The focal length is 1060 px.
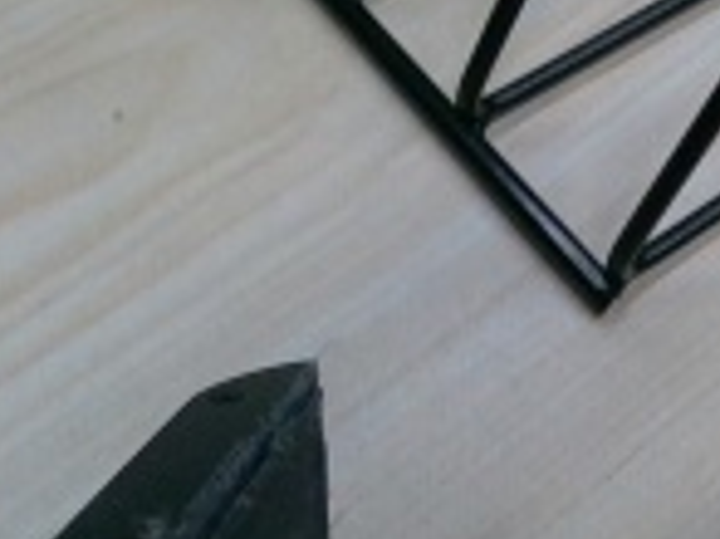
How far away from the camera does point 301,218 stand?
0.502 ft

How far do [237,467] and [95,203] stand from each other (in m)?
0.08

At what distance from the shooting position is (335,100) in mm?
162

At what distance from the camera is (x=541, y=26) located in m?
0.17

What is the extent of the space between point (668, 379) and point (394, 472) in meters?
0.04

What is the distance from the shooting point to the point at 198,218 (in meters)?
0.15

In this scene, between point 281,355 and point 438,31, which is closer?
point 281,355

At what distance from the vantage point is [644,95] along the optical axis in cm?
16.0

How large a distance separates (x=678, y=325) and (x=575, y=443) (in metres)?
0.02

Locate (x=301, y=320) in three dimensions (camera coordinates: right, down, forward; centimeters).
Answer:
(-0.7, 0.7, 14.5)

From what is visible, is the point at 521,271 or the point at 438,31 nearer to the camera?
the point at 521,271

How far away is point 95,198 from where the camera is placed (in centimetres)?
15.6

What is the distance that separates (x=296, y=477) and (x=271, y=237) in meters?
0.07

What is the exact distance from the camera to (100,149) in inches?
6.32

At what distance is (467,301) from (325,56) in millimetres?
46

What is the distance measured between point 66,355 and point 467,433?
5.2 centimetres

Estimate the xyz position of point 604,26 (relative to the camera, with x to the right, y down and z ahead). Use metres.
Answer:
(0.039, -0.038, 0.167)

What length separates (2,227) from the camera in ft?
0.51

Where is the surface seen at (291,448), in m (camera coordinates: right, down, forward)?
(-0.005, 0.015, 0.089)

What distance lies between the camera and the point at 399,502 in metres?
0.13

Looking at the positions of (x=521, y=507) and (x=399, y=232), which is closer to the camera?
(x=521, y=507)
